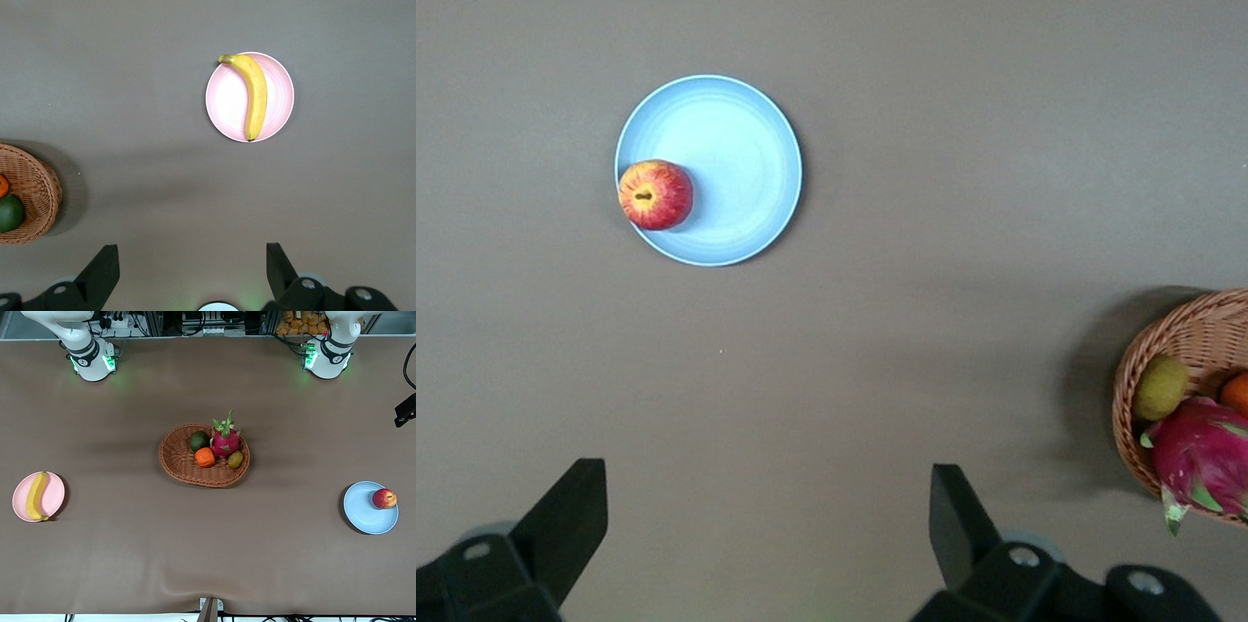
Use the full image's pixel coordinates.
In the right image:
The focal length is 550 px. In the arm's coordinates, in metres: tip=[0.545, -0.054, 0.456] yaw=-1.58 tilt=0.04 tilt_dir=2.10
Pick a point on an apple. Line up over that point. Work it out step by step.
Apple: pixel (654, 196)
Spot straight below the gripper: (808, 300)
Gap right in the image: about -0.150 m
Gap up in the image: about 0.115 m
Image right, in the arm's axes = (cos(yaw), sin(yaw)) = (cos(-1.58), sin(-1.58)) = (-0.009, -1.000)
Image up, in the arm's axes = (-sin(yaw), cos(yaw)) = (1.000, -0.009)
Move = gap right * image right + gap up * image up = -0.150 * (-0.009, -1.000) + 0.115 * (1.000, -0.009) = (0.116, 0.149) m
Target = tip + move = (0.545, -0.054) + (0.116, 0.149) = (0.661, 0.095) m
Length of the move = sqrt(0.116^2 + 0.149^2) = 0.189 m
Lined up before the move (within 0.02 m)? 0.189 >= 0.02, so no
